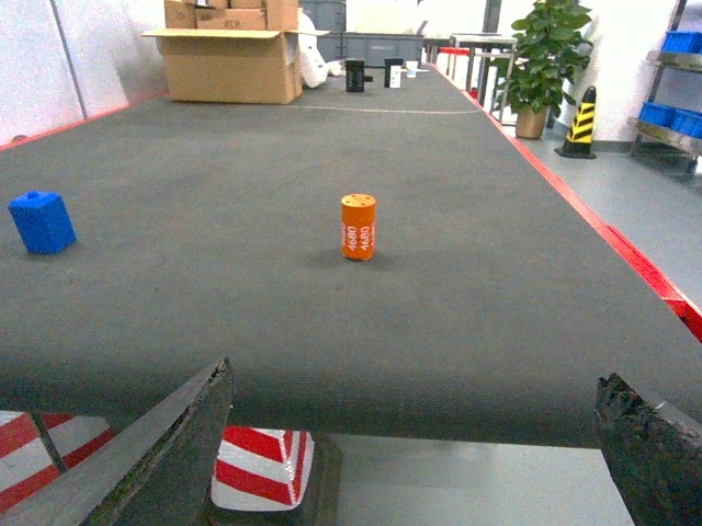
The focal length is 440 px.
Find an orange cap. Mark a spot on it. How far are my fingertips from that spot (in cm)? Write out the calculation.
Where the fingertips would meet: pixel (397, 370), depth ≈ 10.1 cm
Orange cap: pixel (358, 226), depth ≈ 57.4 cm
Forward = object depth - fingertip depth = 57.4 - 10.1 = 47.3 cm
Right of the fingertips ≈ -1.0 cm
Down from the fingertips ≈ -8.3 cm
Distance = sqrt(forward^2 + right^2 + down^2) = sqrt(47.3^2 + (-1.0)^2 + (-8.3)^2) = 48.0 cm
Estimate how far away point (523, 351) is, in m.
0.449
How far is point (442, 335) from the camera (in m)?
0.466
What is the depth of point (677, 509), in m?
0.075
